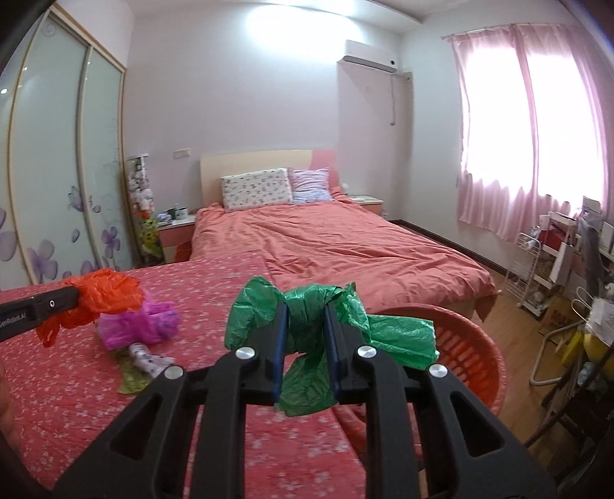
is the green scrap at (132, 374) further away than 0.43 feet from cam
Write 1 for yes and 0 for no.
1
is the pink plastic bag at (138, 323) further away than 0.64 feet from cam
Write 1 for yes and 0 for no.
1
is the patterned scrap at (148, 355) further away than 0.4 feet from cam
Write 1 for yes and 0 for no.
1
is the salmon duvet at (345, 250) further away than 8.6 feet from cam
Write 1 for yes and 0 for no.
0
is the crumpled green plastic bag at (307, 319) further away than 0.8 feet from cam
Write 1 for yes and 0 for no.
0
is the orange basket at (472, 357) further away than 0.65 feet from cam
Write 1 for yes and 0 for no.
1
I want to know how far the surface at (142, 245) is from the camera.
6.8 feet
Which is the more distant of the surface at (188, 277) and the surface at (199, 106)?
the surface at (199, 106)
